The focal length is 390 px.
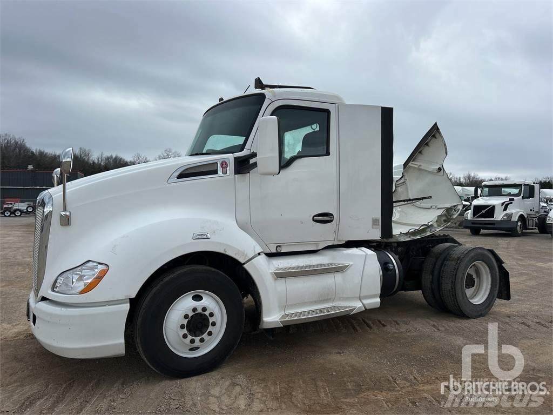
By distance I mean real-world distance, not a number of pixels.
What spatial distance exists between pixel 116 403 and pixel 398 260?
372cm

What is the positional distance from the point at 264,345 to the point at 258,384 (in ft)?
3.35

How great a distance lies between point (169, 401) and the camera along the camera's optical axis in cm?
325

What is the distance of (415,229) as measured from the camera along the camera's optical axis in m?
5.98

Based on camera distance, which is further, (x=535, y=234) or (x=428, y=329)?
(x=535, y=234)

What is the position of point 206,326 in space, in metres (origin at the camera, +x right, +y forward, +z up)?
(-0.66, 3.66, -1.12)

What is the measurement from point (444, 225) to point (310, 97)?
310 centimetres

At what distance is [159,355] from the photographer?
11.3ft

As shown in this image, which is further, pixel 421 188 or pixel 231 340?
pixel 421 188

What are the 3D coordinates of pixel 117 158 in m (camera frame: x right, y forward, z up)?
(-24.84, 61.19, 7.66)

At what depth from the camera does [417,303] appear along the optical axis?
6.46 m

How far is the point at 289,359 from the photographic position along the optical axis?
4.14 metres

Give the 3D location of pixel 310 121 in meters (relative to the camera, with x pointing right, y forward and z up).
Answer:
(0.40, 4.60, 1.02)

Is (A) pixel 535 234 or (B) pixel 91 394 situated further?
(A) pixel 535 234

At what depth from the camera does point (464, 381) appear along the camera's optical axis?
11.9 ft

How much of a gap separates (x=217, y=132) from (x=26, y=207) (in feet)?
146

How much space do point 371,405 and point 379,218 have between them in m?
2.35

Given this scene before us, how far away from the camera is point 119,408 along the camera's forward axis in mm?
3180

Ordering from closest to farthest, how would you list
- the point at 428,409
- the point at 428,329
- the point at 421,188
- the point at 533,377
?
the point at 428,409 → the point at 533,377 → the point at 428,329 → the point at 421,188

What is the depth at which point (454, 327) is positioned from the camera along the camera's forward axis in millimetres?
5188

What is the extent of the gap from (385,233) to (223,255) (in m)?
2.20

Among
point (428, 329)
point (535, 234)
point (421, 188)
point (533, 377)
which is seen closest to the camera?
point (533, 377)

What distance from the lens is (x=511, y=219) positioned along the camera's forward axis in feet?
62.1
